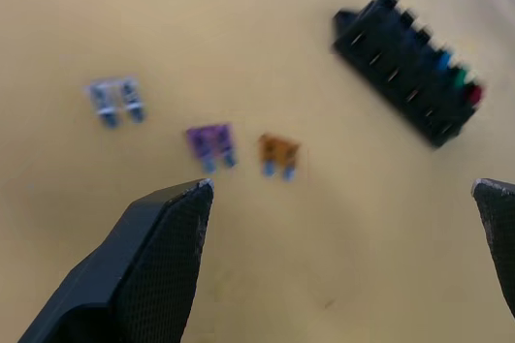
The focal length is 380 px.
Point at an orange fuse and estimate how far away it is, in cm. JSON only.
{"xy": [276, 151], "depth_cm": 18.0}
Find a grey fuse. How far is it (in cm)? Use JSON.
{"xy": [114, 101], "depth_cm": 15.1}
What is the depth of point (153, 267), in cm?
6.6
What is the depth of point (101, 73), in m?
0.15
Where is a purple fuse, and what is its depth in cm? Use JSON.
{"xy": [207, 146], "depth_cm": 16.0}
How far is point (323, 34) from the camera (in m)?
0.24
